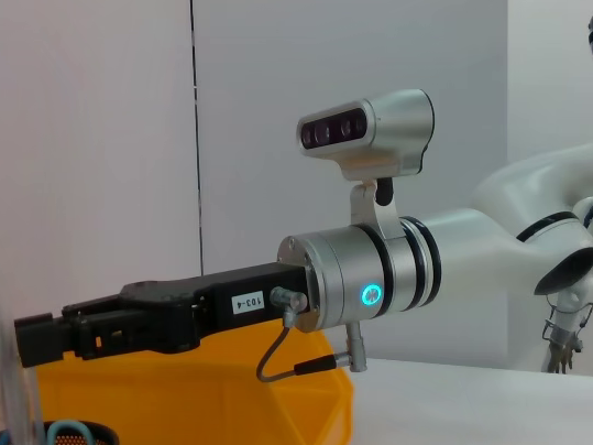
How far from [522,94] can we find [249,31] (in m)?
1.654

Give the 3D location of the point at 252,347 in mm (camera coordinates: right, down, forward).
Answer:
(-37, 104, 562)

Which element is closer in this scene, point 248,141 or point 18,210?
point 18,210

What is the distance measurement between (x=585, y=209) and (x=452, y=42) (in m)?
1.406

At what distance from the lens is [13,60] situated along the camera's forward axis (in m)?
0.589

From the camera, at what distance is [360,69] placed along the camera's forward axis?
0.832 m

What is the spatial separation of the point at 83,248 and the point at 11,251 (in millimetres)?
97

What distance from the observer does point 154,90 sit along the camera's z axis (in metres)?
0.805

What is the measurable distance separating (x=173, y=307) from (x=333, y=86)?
1.764ft

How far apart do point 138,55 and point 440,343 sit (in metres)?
0.499

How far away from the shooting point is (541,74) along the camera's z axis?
2.226m

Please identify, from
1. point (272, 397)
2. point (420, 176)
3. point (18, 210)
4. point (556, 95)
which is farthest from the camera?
point (556, 95)

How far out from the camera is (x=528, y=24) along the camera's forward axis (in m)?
2.252

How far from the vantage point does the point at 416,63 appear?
81.1 cm

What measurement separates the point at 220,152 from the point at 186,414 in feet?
1.648

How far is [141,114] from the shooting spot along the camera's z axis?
776 millimetres

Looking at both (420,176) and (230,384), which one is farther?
(420,176)

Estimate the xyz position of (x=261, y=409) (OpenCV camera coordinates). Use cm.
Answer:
(-2.2, 11.8, 42.6)

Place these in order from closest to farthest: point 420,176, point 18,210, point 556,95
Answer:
point 18,210 < point 420,176 < point 556,95

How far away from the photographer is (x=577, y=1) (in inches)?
85.35

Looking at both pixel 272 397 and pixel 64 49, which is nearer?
pixel 272 397

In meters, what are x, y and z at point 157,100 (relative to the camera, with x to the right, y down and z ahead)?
(-0.167, -0.147, 0.810)

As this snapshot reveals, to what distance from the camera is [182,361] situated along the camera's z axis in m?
0.441
